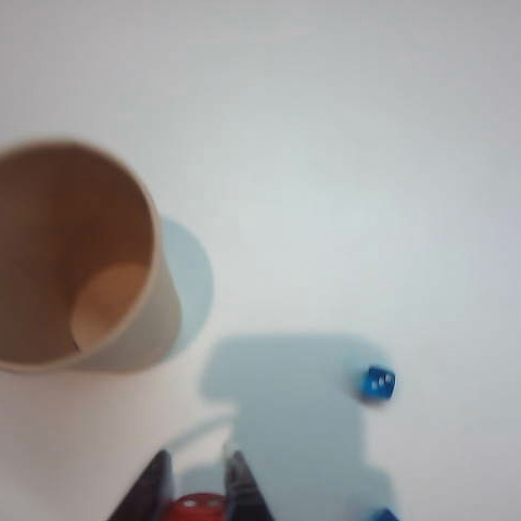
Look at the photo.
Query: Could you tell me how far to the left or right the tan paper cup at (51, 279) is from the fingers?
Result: 0.081 m to the left, approximately.
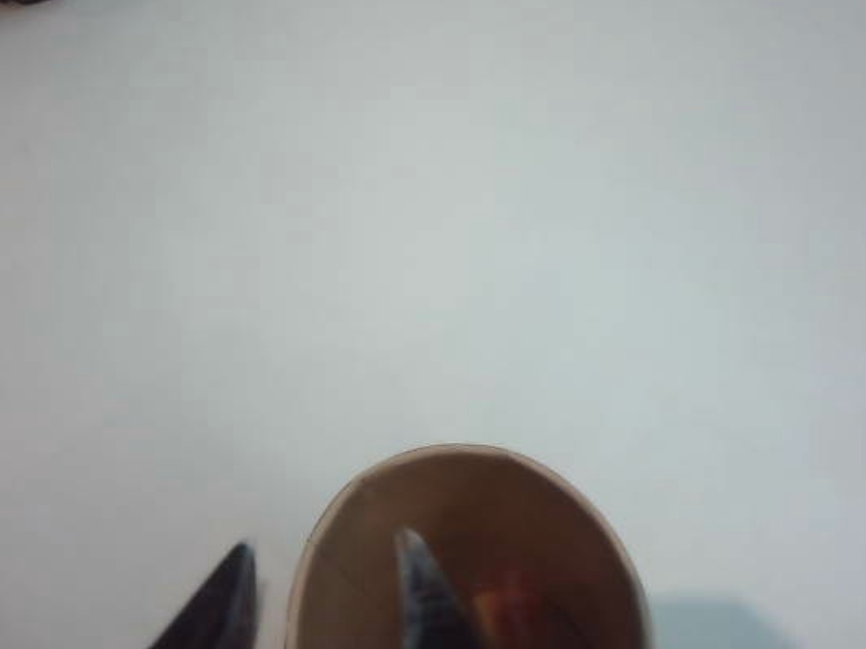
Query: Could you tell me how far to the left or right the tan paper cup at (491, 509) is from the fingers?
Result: 0.032 m to the right, approximately.
